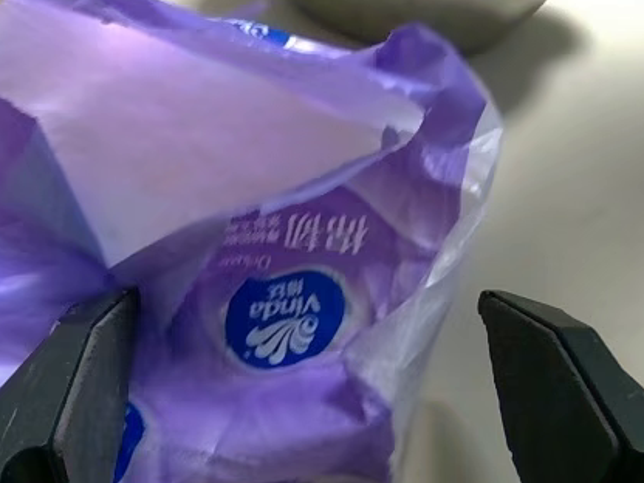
Question: The surface at (x=355, y=2) to the box at (x=192, y=262), how far (centimetres)?
Answer: Straight line: 15.3 cm.

Question: What distance separates the box at (x=192, y=262) from the camera (centimetres)?
Answer: Somewhere near 10.6 cm.

Question: Give me the depth of the surface at (x=355, y=2). I need it in centimetres.
Answer: Maybe 22.5 cm.

Question: Does the surface at (x=431, y=41) or the surface at (x=254, y=367) sit farther from the camera?
Answer: My answer is the surface at (x=431, y=41).

Question: Give the depth of the surface at (x=353, y=200) relative to the camera. I need it in centimetres.
Answer: 12.0 cm.

